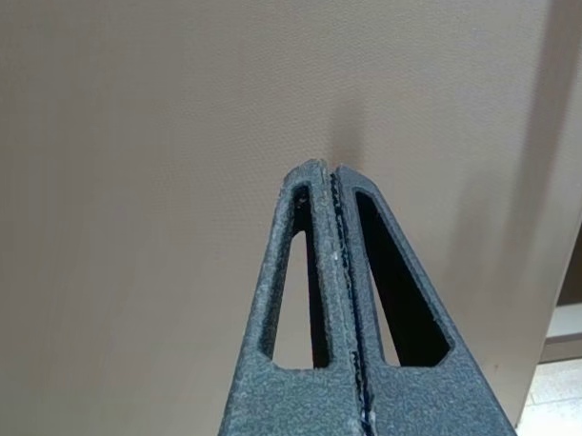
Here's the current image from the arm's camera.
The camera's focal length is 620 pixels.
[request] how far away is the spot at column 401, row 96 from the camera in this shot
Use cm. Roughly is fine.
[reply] 47
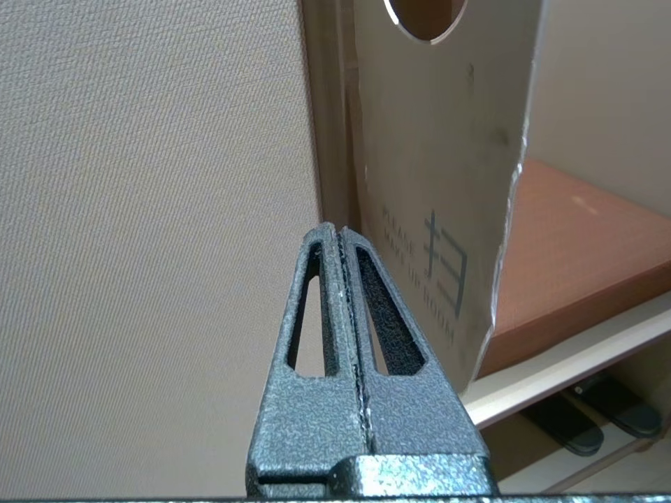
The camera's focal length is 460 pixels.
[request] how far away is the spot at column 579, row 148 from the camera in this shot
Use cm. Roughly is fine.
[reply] 98
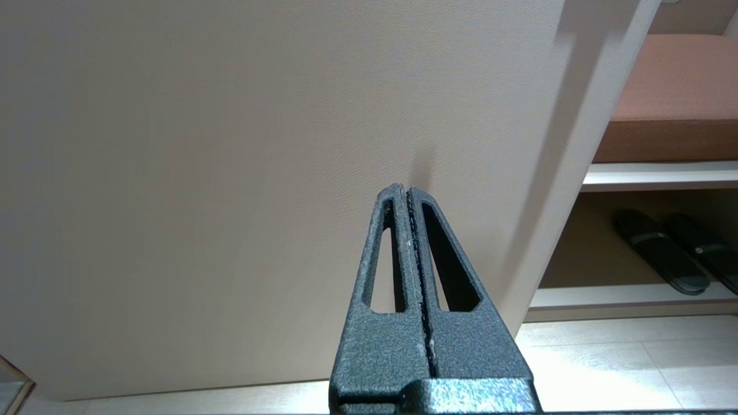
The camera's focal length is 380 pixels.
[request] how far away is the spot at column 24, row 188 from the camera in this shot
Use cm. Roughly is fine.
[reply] 46
